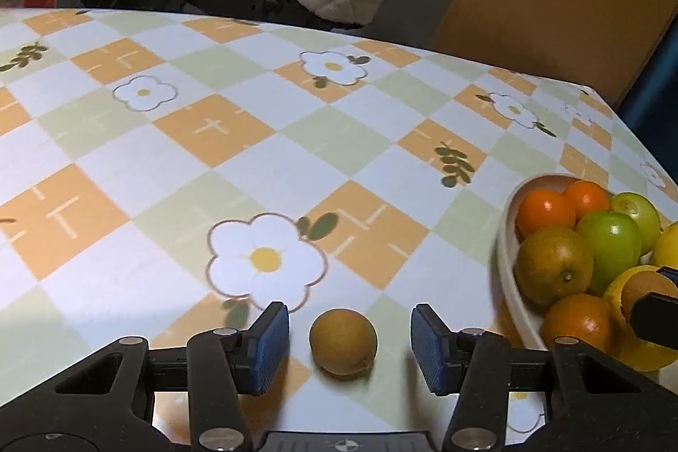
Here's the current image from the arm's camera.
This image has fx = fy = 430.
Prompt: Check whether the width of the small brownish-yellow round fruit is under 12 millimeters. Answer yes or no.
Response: no

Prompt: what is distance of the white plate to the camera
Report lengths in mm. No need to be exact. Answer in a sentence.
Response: It's 193 millimeters away.

